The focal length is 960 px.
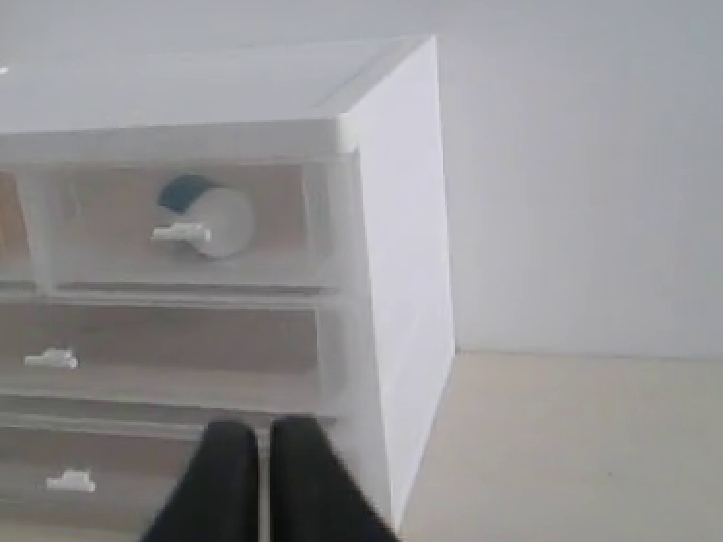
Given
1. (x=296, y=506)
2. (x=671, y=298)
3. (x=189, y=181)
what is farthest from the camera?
(x=671, y=298)

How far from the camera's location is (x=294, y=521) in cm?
9.2

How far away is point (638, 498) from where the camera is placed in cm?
54.6

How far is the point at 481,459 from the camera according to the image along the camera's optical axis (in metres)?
0.590

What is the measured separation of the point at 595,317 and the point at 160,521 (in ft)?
2.058

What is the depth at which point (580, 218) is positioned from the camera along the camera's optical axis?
2.183 ft

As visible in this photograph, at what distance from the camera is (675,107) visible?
2.043 ft

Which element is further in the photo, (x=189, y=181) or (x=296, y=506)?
(x=189, y=181)

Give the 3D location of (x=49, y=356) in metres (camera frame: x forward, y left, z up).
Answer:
(0.515, 0.171, -0.047)

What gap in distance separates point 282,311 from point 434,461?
0.168m

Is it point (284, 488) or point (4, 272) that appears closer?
point (284, 488)

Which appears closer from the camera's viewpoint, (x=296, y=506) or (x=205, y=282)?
(x=296, y=506)

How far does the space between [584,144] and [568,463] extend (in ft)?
0.679

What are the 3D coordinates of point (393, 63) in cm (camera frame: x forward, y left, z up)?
(54.2, -1.8, 11.8)

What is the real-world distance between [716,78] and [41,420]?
451 millimetres

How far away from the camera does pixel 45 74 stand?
0.667 metres

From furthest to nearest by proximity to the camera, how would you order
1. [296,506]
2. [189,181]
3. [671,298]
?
[671,298] > [189,181] > [296,506]

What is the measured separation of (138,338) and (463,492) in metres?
0.204

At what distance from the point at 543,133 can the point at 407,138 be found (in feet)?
0.463

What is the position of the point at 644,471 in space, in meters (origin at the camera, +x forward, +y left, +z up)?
(0.569, -0.158, -0.112)

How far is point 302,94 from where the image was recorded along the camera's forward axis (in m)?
0.487

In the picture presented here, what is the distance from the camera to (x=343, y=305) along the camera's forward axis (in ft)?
1.538

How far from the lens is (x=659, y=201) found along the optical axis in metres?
0.648
